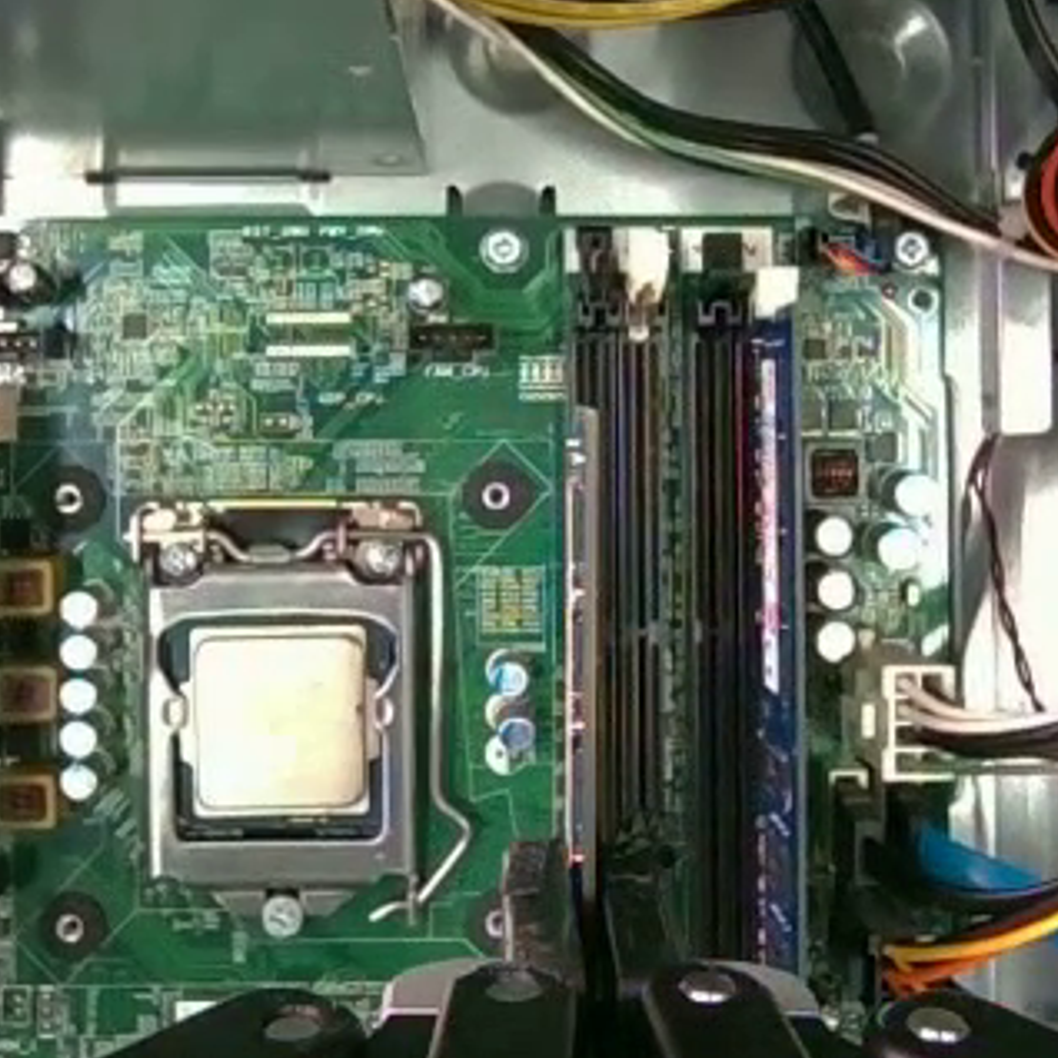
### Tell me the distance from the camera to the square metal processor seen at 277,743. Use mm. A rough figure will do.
226

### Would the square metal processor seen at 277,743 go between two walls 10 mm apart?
no

